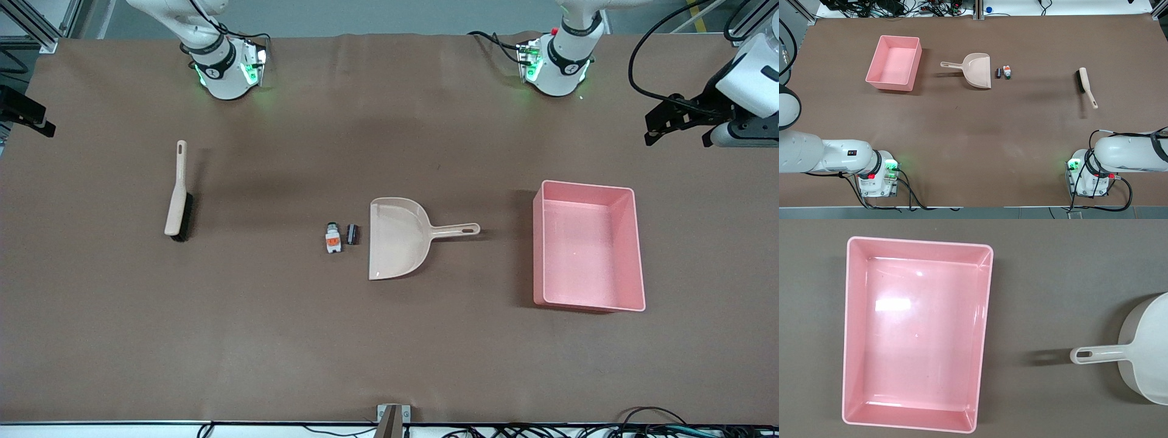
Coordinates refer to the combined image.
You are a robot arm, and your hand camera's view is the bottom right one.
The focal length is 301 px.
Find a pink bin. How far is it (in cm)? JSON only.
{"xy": [915, 335], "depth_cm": 60.9}
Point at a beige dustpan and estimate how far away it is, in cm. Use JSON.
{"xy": [1151, 350], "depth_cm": 60.8}
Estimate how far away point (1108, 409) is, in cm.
63.2
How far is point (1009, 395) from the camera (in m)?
0.628
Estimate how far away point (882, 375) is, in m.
0.622
